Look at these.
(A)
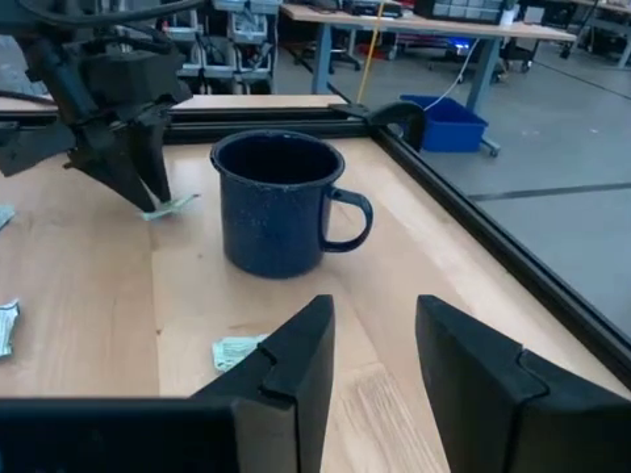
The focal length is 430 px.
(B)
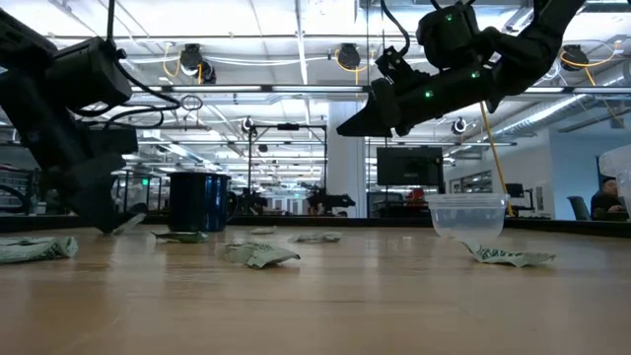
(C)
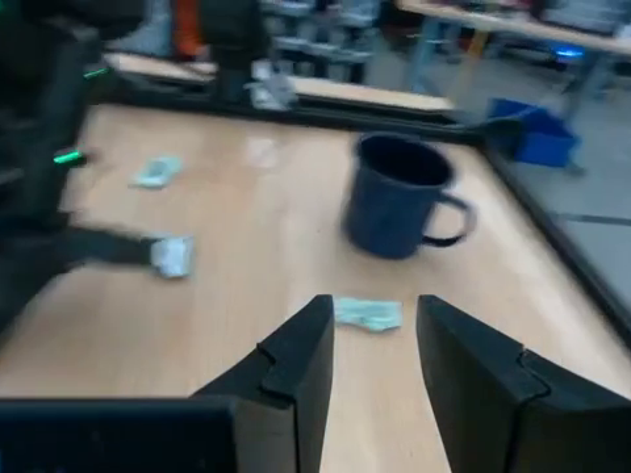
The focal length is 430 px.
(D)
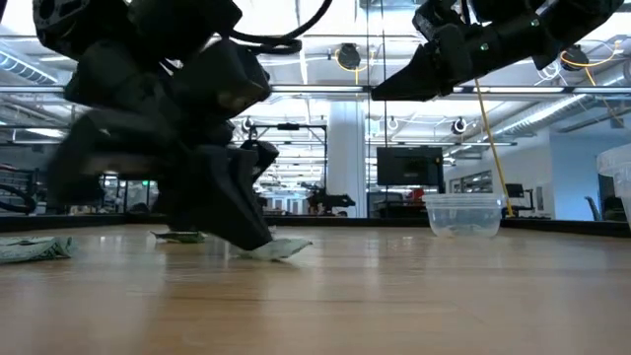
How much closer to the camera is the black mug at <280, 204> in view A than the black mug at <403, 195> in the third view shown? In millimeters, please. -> 62 millimeters
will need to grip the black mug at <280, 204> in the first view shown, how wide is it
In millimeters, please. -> 102 millimeters
